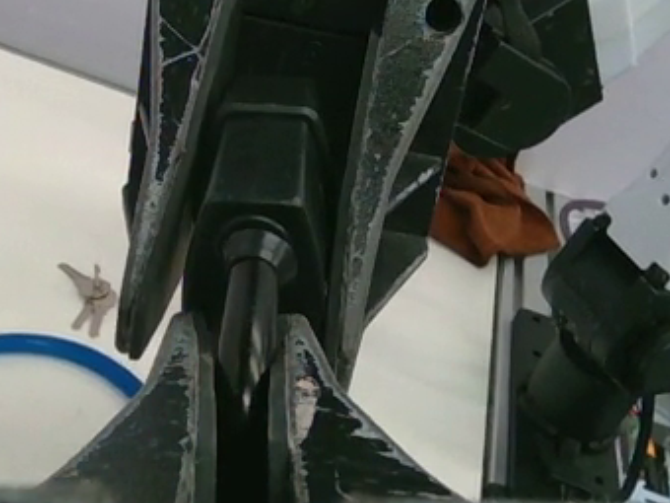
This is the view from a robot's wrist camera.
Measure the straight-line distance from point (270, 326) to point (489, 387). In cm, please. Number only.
50
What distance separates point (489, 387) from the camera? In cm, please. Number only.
61
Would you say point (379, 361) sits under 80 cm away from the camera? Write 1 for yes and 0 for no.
1
